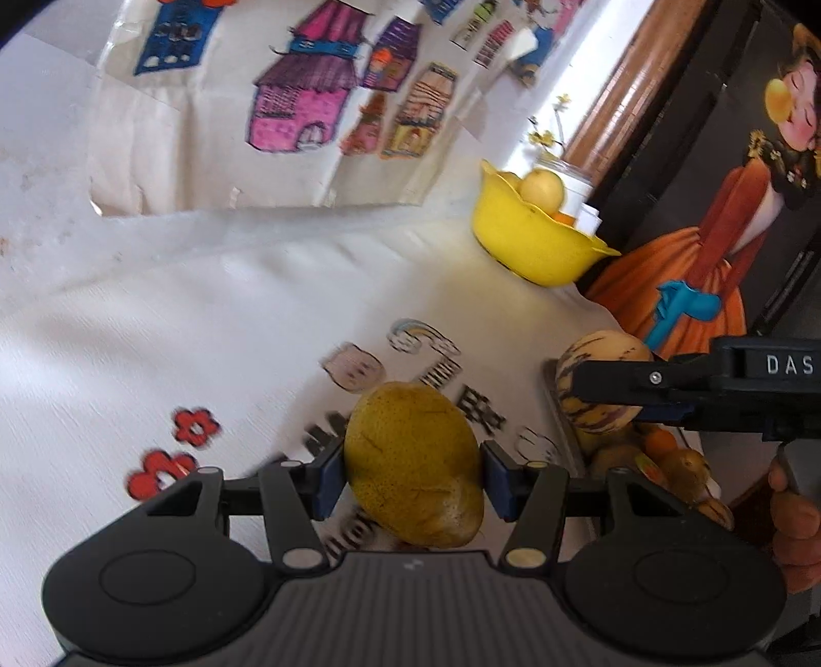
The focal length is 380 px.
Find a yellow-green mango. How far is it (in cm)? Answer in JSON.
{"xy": [413, 464], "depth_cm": 12.1}
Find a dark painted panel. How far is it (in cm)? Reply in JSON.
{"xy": [717, 230], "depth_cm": 67.7}
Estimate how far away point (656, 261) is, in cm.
75.3
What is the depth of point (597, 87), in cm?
43.5
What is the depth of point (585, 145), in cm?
48.2
